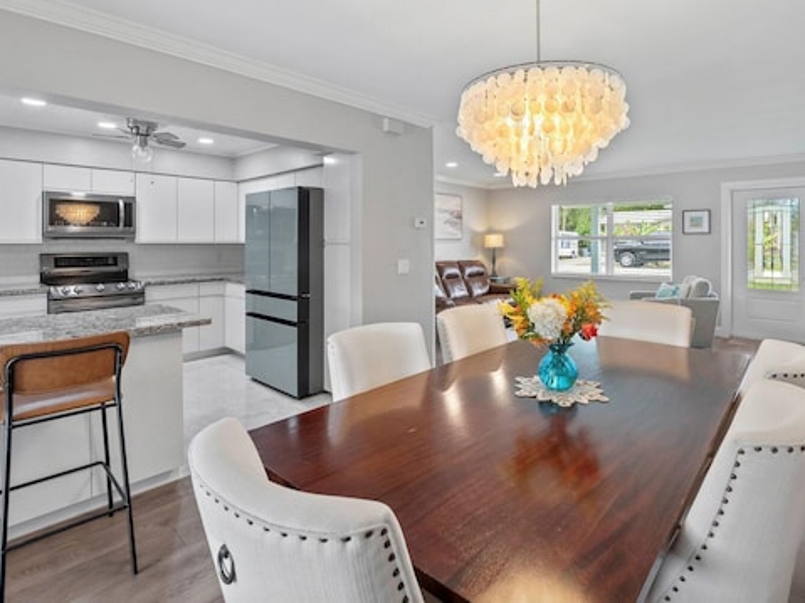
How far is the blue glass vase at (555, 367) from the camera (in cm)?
181.1
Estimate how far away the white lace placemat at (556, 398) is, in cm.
178.2
